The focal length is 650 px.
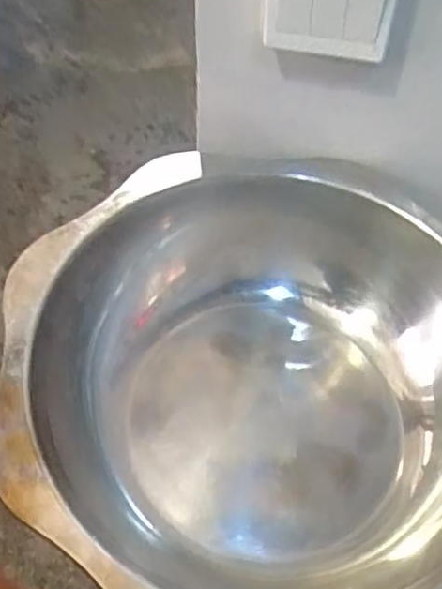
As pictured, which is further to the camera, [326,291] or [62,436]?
[326,291]

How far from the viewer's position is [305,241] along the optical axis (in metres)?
0.535

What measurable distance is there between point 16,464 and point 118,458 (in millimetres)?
101

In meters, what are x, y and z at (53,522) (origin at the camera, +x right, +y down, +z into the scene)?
(-0.096, 0.132, 0.373)

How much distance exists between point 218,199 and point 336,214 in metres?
0.097

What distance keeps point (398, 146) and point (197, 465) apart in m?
0.301

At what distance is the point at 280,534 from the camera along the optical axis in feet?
1.584

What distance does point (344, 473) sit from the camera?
51.5 cm

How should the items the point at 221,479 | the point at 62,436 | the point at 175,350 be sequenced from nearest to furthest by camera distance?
the point at 62,436 < the point at 221,479 < the point at 175,350

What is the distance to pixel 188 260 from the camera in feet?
1.758

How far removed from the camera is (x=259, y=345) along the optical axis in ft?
1.886

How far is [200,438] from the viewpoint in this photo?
530 millimetres

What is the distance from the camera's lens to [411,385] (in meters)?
0.447

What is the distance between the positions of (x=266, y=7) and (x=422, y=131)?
0.495 feet

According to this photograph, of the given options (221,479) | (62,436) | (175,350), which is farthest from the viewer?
(175,350)

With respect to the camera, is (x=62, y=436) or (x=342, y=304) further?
(x=342, y=304)

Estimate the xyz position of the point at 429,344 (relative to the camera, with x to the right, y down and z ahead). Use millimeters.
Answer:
(149, 36, 458)

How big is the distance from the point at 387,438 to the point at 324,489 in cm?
6.8

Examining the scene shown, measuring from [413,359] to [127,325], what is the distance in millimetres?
212

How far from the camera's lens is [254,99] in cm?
53.8

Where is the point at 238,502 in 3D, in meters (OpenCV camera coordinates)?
(0.014, 0.163, 0.500)

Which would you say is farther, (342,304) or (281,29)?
(342,304)

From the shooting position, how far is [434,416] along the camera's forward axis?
44.5 cm
